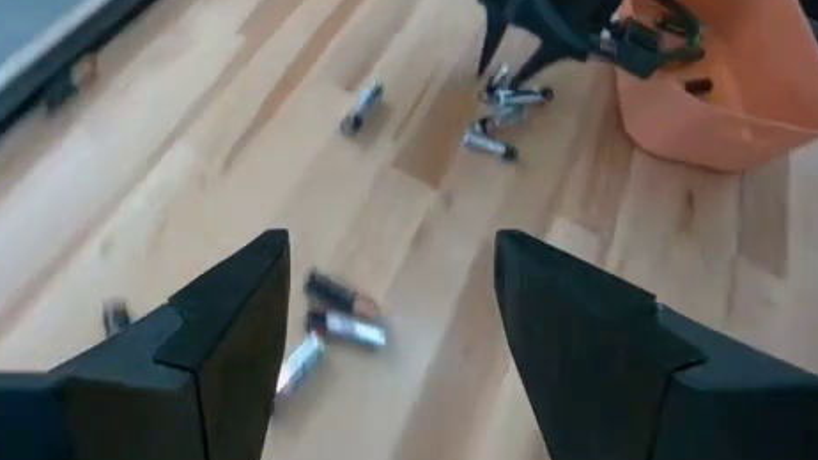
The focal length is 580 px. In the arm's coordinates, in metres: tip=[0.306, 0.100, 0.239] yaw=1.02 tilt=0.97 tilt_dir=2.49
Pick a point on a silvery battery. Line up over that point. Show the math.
Silvery battery: at (303, 360)
Going straight down, the gripper lands at: (304, 456)
Gap right in the picture ≈ -0.003 m
Gap up in the picture ≈ 0.050 m
Picture right, in the arm's axes = (cos(yaw), sin(yaw)) = (cos(1.02), sin(1.02)) = (0.523, 0.852)
Picture up, in the arm's axes = (-sin(yaw), cos(yaw)) = (-0.852, 0.523)
Move = gap right * picture right + gap up * picture up = -0.003 * (0.523, 0.852) + 0.050 * (-0.852, 0.523) = (-0.044, 0.024) m
New position = tip + move = (0.306, 0.100) + (-0.044, 0.024) = (0.262, 0.124) m
Distance to move = sqrt((-0.044)^2 + 0.024^2) = 0.050 m
Lined up before moving (within 0.02 m)? 0.050 >= 0.02, so no
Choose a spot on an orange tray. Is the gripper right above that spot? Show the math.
Orange tray: at (696, 124)
Going straight down, the gripper lands at: (304, 456)
Gap right in the picture ≈ 0.282 m
Gap up in the picture ≈ 0.221 m
Picture right, in the arm's axes = (cos(yaw), sin(yaw)) = (cos(1.02), sin(1.02)) = (0.523, 0.852)
Picture up, in the arm's axes = (-sin(yaw), cos(yaw)) = (-0.852, 0.523)
Move = gap right * picture right + gap up * picture up = 0.282 * (0.523, 0.852) + 0.221 * (-0.852, 0.523) = (-0.041, 0.356) m
New position = tip + move = (0.306, 0.100) + (-0.041, 0.356) = (0.265, 0.456) m
Distance to move = sqrt((-0.041)^2 + 0.356^2) = 0.358 m
Lined up (within 0.02 m)? 0.358 >= 0.02, so no
